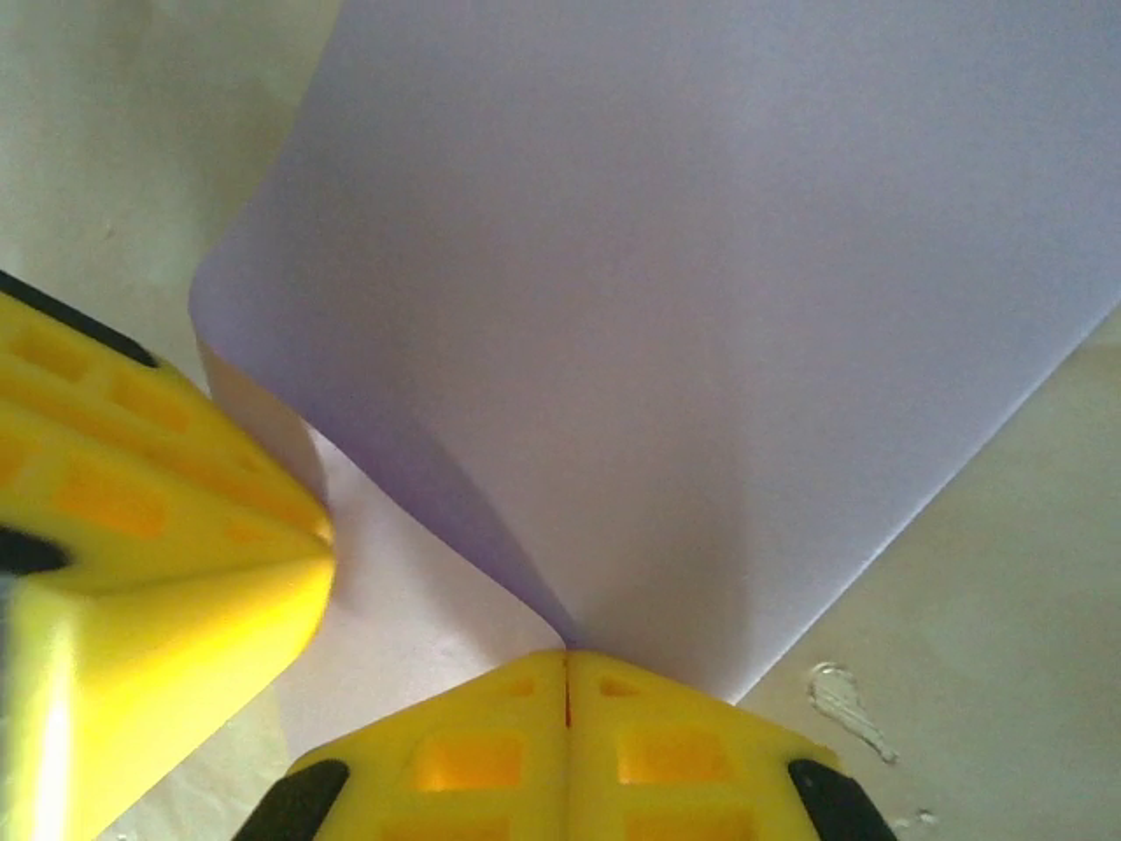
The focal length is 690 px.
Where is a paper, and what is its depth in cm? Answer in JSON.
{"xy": [659, 293], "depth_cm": 8.2}
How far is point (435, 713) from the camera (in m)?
0.073
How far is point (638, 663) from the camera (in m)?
0.090
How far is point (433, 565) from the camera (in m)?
0.102
